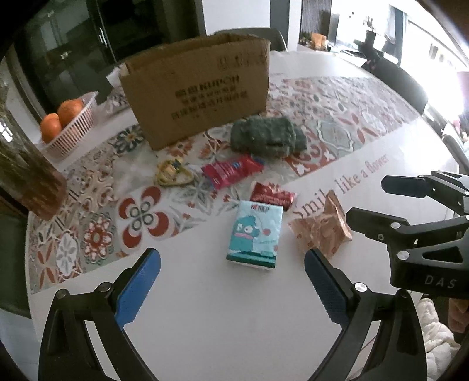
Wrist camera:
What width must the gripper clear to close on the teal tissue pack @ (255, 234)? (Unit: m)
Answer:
It's about 0.052 metres across.
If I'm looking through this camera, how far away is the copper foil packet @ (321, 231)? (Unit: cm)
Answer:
The depth is 18.2 centimetres.
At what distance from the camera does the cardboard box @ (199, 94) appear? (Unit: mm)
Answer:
The cardboard box @ (199, 94) sits about 236 millimetres away.
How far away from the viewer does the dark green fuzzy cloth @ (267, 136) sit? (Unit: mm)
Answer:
Approximately 253 millimetres.
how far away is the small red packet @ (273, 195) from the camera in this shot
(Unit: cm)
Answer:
The camera is 21.9 centimetres from the small red packet @ (273, 195).
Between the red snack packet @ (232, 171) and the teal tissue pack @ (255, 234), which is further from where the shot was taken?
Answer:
The red snack packet, by depth.
